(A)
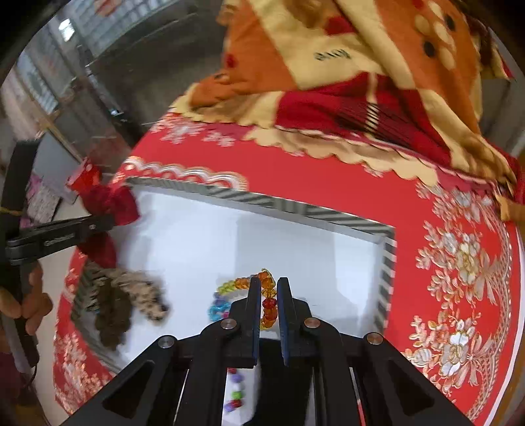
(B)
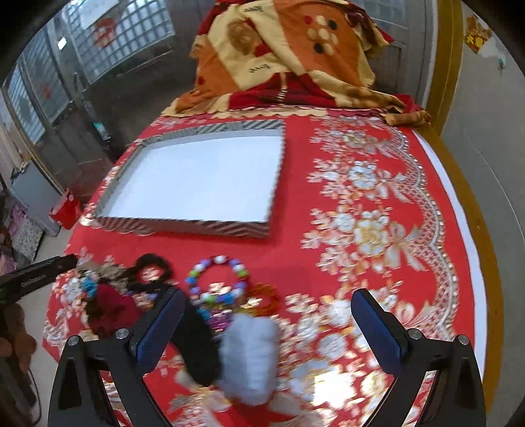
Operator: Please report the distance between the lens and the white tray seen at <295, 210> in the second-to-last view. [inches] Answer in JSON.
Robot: {"answer_in": 7.0}
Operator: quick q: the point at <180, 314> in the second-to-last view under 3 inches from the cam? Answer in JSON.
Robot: {"answer": false}
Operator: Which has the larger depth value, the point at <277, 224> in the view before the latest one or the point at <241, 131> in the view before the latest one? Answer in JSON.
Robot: {"answer": "point at <241, 131> in the view before the latest one"}
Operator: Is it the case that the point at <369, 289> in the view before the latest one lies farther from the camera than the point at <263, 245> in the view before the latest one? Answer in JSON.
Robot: {"answer": false}
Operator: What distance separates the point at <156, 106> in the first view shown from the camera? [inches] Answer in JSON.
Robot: {"answer_in": 27.1}
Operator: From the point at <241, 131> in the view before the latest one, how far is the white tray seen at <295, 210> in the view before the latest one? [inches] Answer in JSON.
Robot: {"answer_in": 6.9}
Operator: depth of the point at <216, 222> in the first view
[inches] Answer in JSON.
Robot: {"answer_in": 8.5}
